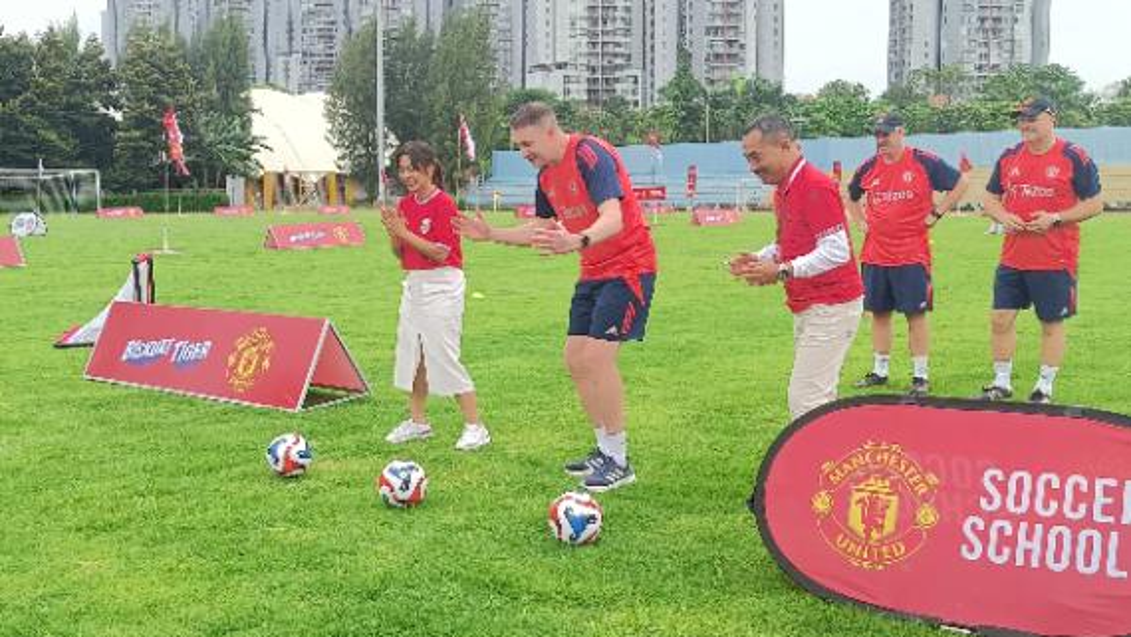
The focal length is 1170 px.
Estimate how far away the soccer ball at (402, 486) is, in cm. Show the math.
Edges: (377, 483), (427, 483)
Physical size: about 27.7 cm
Size in the image = 427 - 377 = 50 px
Distance from the camera = focal length * physical size / size in the image = 1170 * 27.7 / 50 = 648.2 cm
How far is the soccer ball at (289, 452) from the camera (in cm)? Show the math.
Edges: (266, 455), (312, 455)
Physical size: about 27.9 cm
Size in the image = 312 - 266 = 46 px
Distance from the camera = focal length * physical size / size in the image = 1170 * 27.9 / 46 = 709.6 cm
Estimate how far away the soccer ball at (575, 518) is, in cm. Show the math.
Edges: (575, 490), (575, 545)
Physical size: about 27.1 cm
Size in the image = 545 - 490 = 55 px
Distance from the camera = focal length * physical size / size in the image = 1170 * 27.1 / 55 = 576.5 cm
